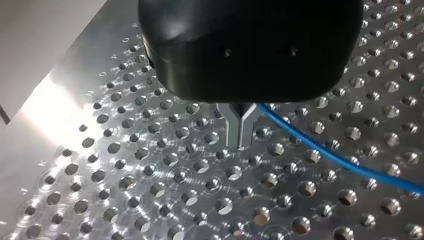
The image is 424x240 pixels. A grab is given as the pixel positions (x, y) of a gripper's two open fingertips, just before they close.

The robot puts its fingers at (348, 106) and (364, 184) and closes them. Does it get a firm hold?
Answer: No

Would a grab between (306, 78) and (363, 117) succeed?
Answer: No

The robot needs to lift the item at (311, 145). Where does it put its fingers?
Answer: [[233, 126], [397, 172]]

